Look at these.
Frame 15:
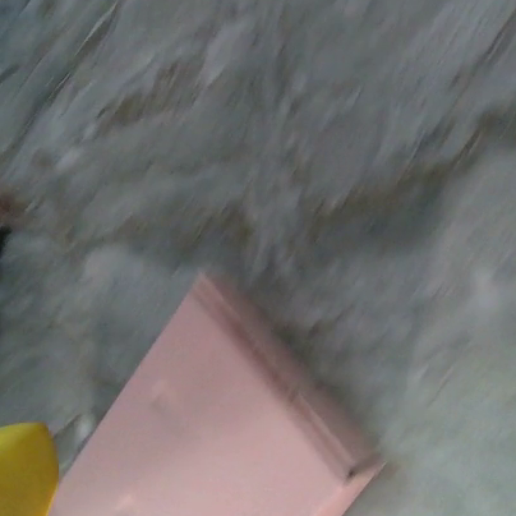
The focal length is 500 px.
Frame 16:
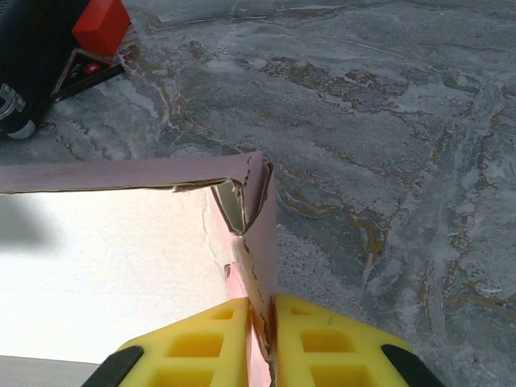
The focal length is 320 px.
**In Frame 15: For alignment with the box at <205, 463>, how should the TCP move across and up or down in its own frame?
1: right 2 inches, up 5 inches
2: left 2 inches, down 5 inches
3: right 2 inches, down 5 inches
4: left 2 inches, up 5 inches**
2

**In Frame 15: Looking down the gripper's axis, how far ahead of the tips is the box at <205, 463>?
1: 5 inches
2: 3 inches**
1

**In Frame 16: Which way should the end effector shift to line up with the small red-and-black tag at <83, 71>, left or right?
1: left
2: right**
1

